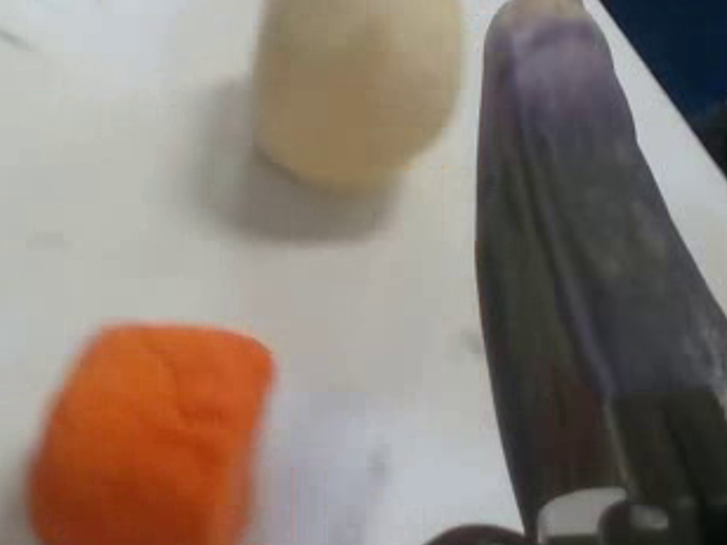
<question>Is the spot at <468, 482> nearer than 20cm to the camera or not?</question>
<answer>No</answer>
<question>Distance, the spot at <343, 513> to the cream pear-like fruit near <357, 53>?</question>
<answer>Around 12.7cm</answer>
<question>For the cream pear-like fruit near <357, 53> and the orange fruit near <149, 454>, whose distance to the camera is larger?</question>
<answer>The cream pear-like fruit</answer>
<question>Given the spot at <407, 138> and the spot at <173, 440>, return the one farther from the camera.</question>
<answer>The spot at <407, 138></answer>
<question>What distance is the spot at <48, 140> from the camera at?</question>
<answer>Around 44.0cm</answer>
<question>Quick sanity check: the spot at <147, 397> more than 24cm out from the camera?</question>
<answer>Yes</answer>
<question>How far into the scene is the spot at <180, 234>, counting from the camera?</question>
<answer>Around 43.0cm</answer>
